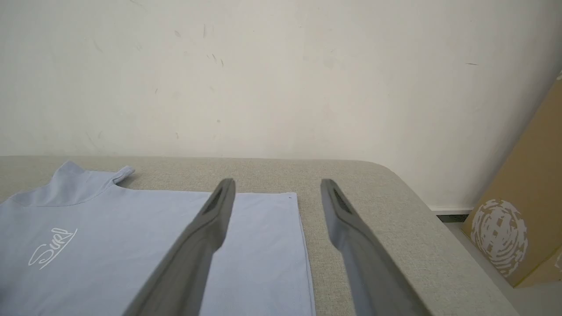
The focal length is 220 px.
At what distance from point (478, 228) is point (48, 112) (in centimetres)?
138.6

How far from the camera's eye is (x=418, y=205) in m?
0.399

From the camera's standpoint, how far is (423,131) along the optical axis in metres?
0.651

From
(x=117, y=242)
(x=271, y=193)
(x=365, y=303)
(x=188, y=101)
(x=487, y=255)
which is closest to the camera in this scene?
(x=365, y=303)

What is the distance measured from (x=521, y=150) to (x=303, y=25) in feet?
2.356

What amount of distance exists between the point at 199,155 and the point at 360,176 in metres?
0.467

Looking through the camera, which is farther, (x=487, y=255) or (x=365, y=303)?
(x=487, y=255)

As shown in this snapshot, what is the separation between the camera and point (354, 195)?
1.296 ft

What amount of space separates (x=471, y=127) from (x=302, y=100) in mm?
538

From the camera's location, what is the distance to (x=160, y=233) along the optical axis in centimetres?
29.2

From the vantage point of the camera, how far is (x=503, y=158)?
714 millimetres

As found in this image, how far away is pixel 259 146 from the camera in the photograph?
25.84 inches

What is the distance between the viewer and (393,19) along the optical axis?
1.621 ft

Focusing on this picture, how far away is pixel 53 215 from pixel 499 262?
1.113 m

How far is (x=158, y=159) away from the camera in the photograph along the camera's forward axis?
0.475 metres

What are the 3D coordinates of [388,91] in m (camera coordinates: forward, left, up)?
(0.584, -0.295, 0.179)

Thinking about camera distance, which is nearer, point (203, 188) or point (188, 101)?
point (203, 188)

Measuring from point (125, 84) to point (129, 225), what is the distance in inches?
16.33

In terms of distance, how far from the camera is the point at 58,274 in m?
0.235

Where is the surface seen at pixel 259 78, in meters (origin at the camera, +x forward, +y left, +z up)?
(0.552, 0.052, 0.199)

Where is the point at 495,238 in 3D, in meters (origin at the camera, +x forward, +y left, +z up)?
(0.660, -0.692, -0.263)

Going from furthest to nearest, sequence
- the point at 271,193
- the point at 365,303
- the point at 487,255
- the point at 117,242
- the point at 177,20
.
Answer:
the point at 487,255 > the point at 177,20 > the point at 271,193 > the point at 117,242 > the point at 365,303

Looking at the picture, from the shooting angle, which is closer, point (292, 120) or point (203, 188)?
point (203, 188)
